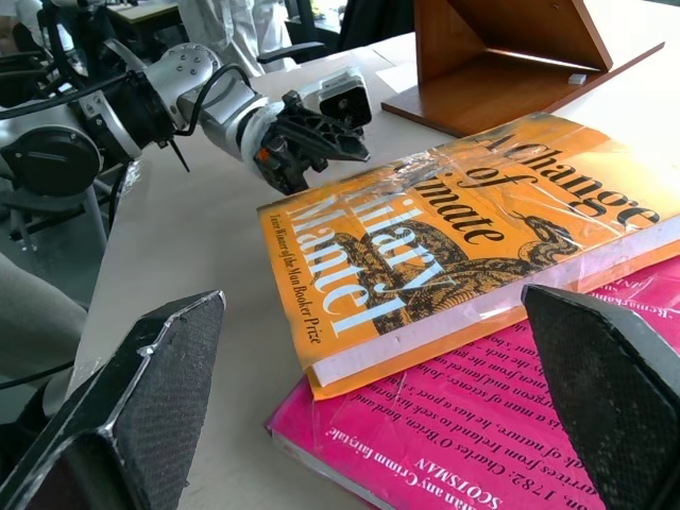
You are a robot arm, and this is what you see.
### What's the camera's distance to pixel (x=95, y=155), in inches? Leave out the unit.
13.1

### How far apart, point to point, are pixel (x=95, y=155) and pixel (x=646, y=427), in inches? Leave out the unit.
14.8

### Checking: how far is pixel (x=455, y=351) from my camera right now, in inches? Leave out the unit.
7.7

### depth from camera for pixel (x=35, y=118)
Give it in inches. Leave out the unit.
12.5

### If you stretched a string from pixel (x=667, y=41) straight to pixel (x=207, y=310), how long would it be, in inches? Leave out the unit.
24.4

